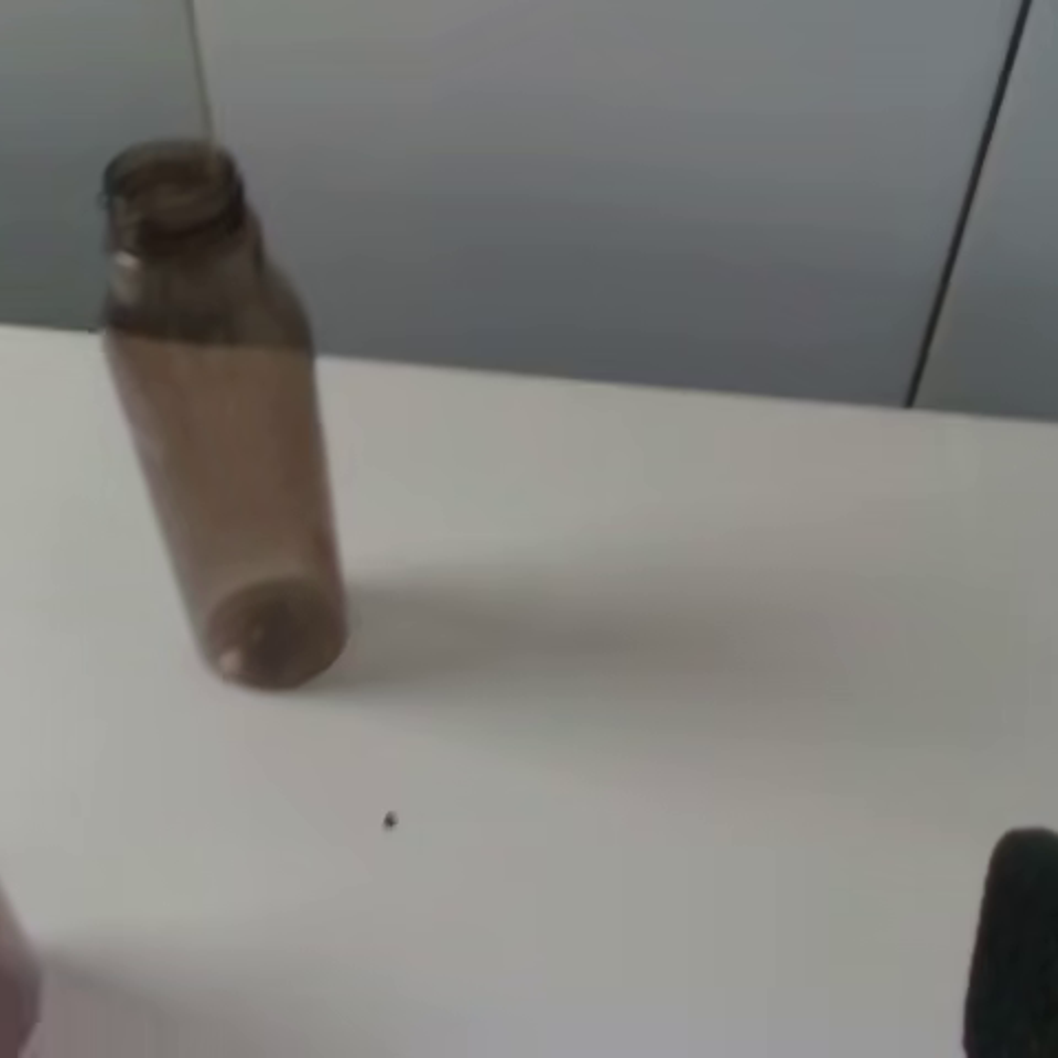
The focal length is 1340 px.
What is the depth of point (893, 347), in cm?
74.6
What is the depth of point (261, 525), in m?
0.446
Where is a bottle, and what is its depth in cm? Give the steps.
Pixel: (208, 320)
Opposite edges: (135, 440), (314, 385)
Size in pixels = √((314 - 135)² + (440 - 385)²) = 187 px
True size ≈ 5.8 cm
Distance from the camera = focal length · true size / size in pixels = 1340 · 5.8 / 187 = 41.6 cm
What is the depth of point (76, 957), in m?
0.427
